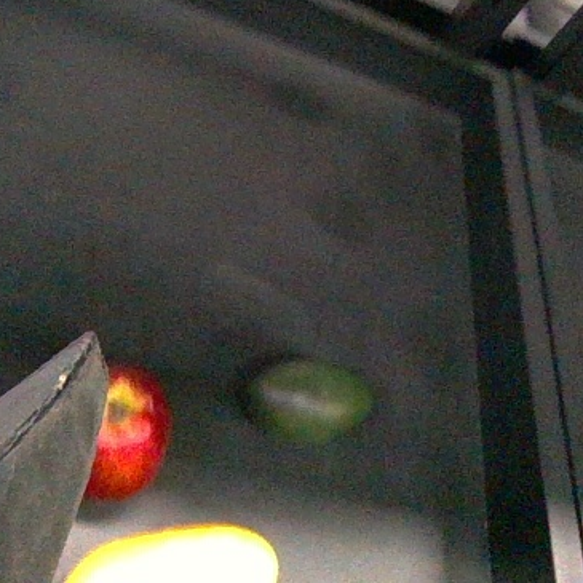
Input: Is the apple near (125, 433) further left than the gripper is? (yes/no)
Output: yes
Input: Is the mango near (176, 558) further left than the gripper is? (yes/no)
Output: yes
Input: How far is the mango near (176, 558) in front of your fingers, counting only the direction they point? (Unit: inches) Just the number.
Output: 4.5
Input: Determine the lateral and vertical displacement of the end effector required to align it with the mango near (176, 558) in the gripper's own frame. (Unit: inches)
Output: left 2.9, then down 9.7
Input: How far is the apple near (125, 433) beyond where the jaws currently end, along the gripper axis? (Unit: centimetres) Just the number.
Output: 16.7
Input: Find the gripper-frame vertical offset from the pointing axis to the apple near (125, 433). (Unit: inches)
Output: down 8.5
